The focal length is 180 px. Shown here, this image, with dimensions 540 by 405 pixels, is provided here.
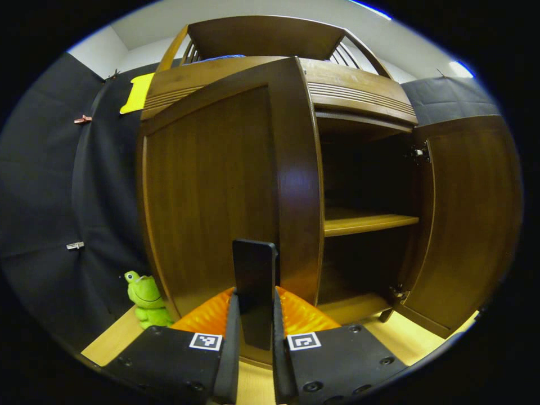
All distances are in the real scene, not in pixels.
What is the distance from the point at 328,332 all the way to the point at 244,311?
0.247ft

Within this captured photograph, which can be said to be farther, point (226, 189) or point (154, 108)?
point (154, 108)

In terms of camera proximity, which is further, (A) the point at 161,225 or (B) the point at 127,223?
(B) the point at 127,223

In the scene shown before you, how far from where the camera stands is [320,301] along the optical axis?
43.7cm

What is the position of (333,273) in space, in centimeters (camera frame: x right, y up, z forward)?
(23.9, -29.0, 58.4)

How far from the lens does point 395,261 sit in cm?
35.8

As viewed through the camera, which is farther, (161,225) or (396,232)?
(396,232)

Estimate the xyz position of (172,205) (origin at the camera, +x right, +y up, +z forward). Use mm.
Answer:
(-122, -3, 203)

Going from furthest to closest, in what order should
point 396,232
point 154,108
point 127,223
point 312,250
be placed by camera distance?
point 127,223
point 396,232
point 154,108
point 312,250

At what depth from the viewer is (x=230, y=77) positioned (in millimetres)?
143

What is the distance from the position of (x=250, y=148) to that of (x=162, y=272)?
27.4cm

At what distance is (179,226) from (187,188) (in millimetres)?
59

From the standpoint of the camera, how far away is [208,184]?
17.2 centimetres

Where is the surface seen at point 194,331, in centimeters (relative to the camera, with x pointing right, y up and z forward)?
(-3.8, -7.9, 6.6)

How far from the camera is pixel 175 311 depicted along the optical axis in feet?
0.836

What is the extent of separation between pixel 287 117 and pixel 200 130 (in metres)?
0.099

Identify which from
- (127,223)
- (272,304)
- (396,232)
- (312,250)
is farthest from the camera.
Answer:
(127,223)

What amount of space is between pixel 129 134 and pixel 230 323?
2.838 ft

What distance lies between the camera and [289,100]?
0.399 ft

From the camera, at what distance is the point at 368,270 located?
1.613 ft

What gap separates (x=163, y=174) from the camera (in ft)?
0.675

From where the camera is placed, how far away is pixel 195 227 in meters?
0.189

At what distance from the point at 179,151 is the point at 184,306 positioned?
0.286 metres
